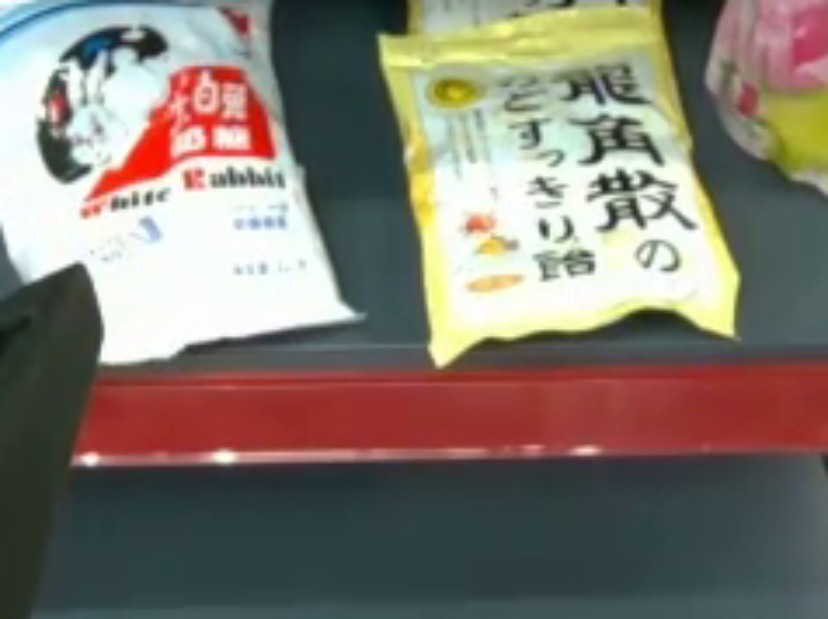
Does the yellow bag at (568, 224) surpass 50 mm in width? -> Yes
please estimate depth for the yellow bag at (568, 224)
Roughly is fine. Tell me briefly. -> About 468 mm from the camera.
